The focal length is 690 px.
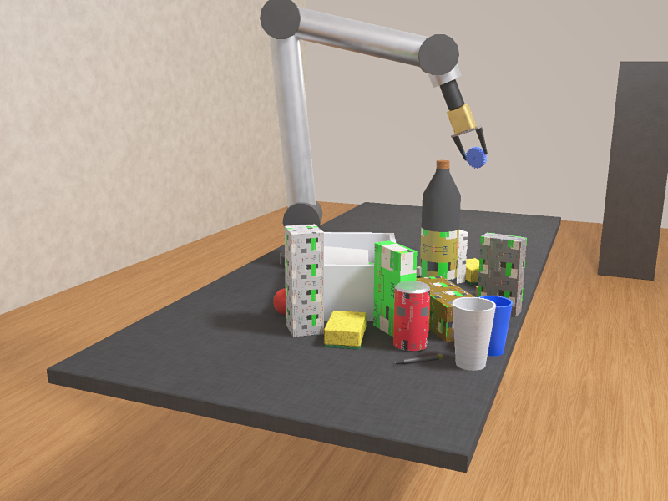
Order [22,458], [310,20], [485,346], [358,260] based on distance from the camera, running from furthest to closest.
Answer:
[22,458], [310,20], [358,260], [485,346]

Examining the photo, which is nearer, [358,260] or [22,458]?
[358,260]

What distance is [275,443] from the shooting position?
232.5cm

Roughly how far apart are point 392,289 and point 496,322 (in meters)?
0.211

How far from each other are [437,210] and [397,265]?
0.952 feet

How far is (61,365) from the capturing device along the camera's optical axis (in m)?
1.226

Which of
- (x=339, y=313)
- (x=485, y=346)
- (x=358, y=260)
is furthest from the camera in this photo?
(x=358, y=260)

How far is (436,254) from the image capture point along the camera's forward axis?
5.163 ft

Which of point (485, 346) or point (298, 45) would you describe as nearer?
point (485, 346)

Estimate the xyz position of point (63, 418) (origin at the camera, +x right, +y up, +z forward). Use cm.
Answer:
(-98.3, -61.1, 248.7)

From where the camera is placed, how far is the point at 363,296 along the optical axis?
56.27 inches

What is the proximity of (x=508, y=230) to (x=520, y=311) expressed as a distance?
81.0 centimetres

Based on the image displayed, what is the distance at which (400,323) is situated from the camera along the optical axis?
1276mm

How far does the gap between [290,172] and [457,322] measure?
2.392 feet

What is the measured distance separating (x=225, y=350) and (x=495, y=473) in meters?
1.231

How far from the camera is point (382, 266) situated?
1.357 meters

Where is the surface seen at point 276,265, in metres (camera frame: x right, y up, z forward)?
(-0.154, -0.042, 1.844)

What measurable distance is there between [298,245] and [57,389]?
182.7 cm

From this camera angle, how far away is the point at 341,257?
153.9 cm

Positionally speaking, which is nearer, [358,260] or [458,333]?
[458,333]

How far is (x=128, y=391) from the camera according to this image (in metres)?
1.154

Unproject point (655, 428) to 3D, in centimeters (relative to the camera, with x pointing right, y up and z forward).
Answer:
(114.0, -63.1, 242.7)

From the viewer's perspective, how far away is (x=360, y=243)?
1.697m
